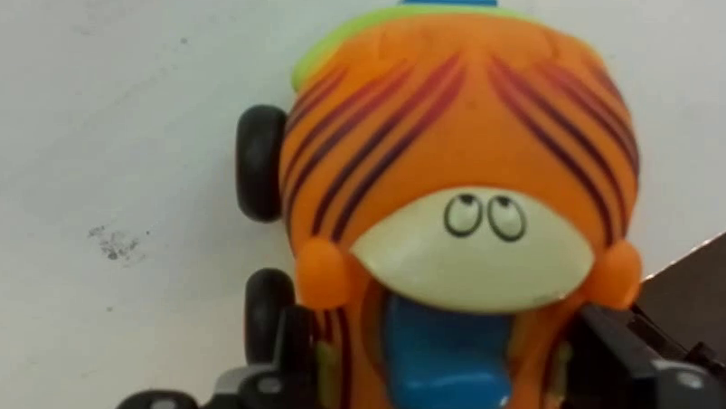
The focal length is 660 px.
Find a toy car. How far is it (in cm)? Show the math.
Position in the image: (444, 166)
Endpoints: (290, 243), (624, 237)
Size in pixels = √((624 − 290)² + (243 − 237)²) = 334 px
Physical size ≈ 6.9 cm
Depth = focal length × physical size ÷ size in pixels = 660 × 6.9 ÷ 334 = 13.6 cm
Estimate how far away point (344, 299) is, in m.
0.135
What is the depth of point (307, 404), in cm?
11.5
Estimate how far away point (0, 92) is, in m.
0.174
